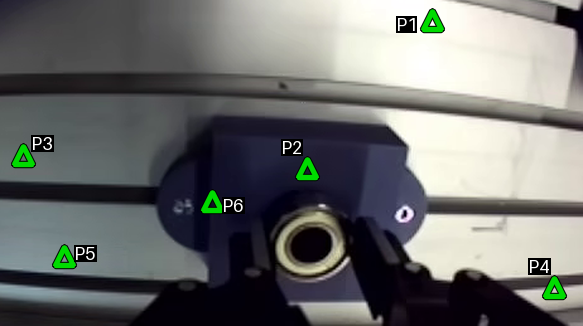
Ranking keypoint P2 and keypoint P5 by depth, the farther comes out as keypoint P5.
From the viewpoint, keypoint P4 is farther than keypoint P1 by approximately seven centimetres.
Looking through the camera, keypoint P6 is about eighteen centimetres away.
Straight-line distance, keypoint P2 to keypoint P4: twenty centimetres.
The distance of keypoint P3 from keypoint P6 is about nine centimetres.
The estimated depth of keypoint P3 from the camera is nineteen centimetres.
